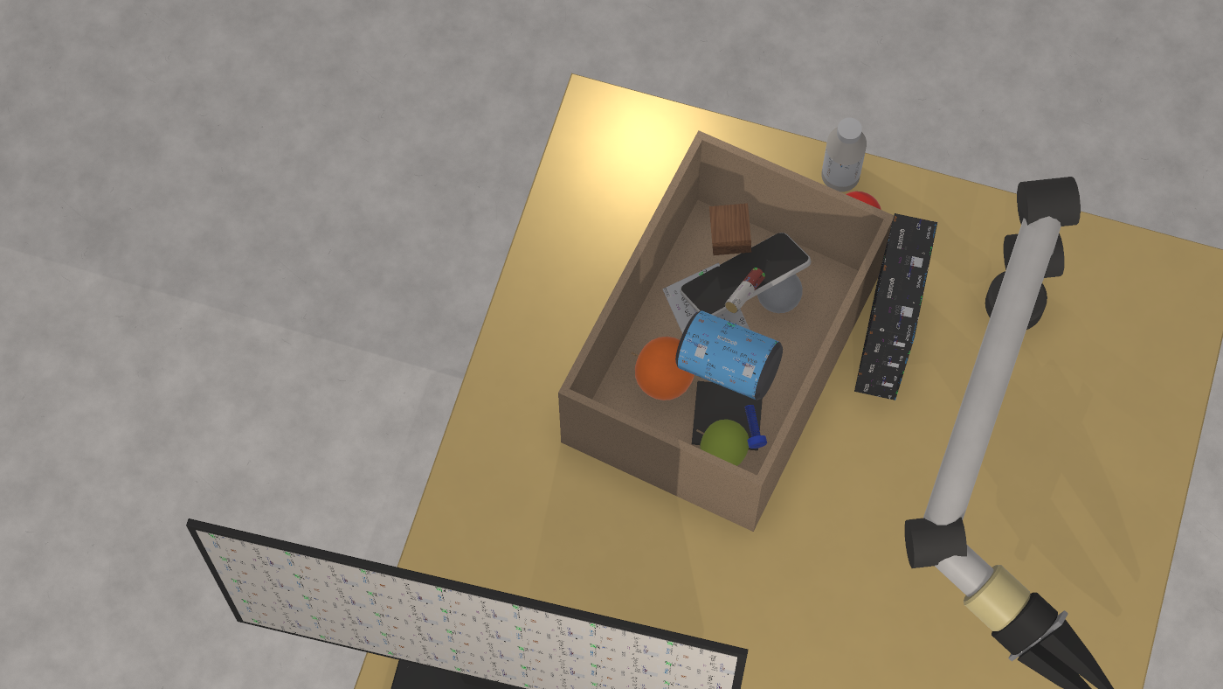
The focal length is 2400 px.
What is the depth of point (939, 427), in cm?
294.7
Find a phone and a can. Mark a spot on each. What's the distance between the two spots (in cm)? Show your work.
Phone: pixel (732, 273), depth: about 292.1 cm
Can: pixel (728, 355), depth: about 280.8 cm
Gap across the image: about 10.0 cm
Depth gap = 292.1 - 280.8 = 11.3 cm
Total distance = sqrt(gap across the image^2 + depth gap^2) = sqrt(10.0^2 + 11.3^2) = 15.1 cm
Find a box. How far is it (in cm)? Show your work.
Position in the image: (895, 306)
Edge pixels: (872, 302), (919, 311)
Size in pixels = sqrt((919 - 872)^2 + (311 - 302)^2) = 48 px
Actual size: about 5.5 cm
Distance from the camera = focal length * actual size / size in pixels = 2400 * 5.5 / 48 = 275.0 cm
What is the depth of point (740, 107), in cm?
399.9
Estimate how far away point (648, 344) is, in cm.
291.6
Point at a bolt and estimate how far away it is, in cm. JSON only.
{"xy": [754, 429], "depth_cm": 288.2}
